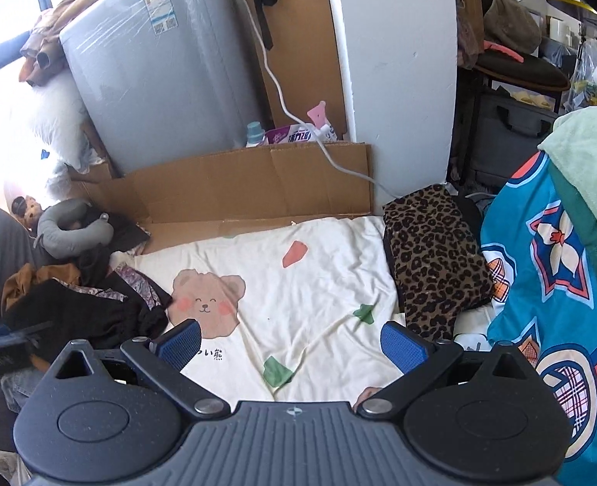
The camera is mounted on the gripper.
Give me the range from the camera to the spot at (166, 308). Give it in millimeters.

Depth: 654 millimeters.

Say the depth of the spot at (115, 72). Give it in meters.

About 0.567 meters.

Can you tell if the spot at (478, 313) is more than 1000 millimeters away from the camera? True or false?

False.

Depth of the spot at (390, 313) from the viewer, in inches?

I'd estimate 21.3 inches.

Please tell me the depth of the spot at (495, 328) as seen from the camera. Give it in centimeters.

Its depth is about 44.1 centimeters.

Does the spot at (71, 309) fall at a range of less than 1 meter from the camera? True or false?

True.

